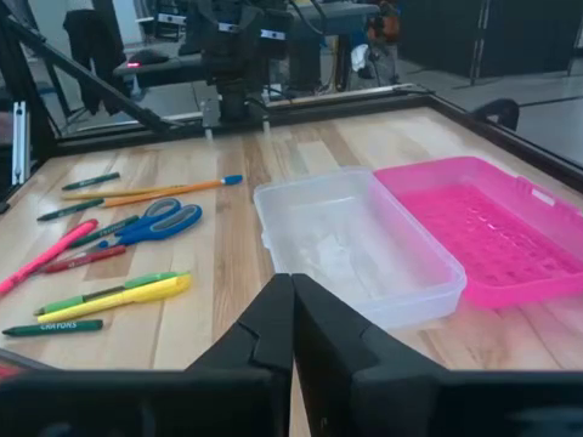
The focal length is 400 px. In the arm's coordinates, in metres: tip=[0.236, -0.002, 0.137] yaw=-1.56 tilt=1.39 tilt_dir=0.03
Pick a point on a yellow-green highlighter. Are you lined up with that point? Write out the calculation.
Yellow-green highlighter: at (114, 295)
Going straight down, the gripper lands: below the picture
Error right in the picture ≈ -0.150 m
Error up in the picture ≈ 0.188 m
Picture right, in the arm's axes = (cos(yaw), sin(yaw)) = (cos(-1.56), sin(-1.56)) = (0.011, -1.000)
Picture up, in the arm's axes = (-sin(yaw), cos(yaw)) = (1.000, 0.011)
Move = error right · picture right + error up · picture up = -0.150 · (0.011, -1.000) + 0.188 · (1.000, 0.011) = (0.186, 0.152) m
Target = tip + move = (0.236, -0.002) + (0.186, 0.152) = (0.422, 0.150) m
Length of the move = √(0.186² + 0.152²) = 0.240 m
Lined up (within 0.02 m)? 0.240 ≥ 0.02, so no
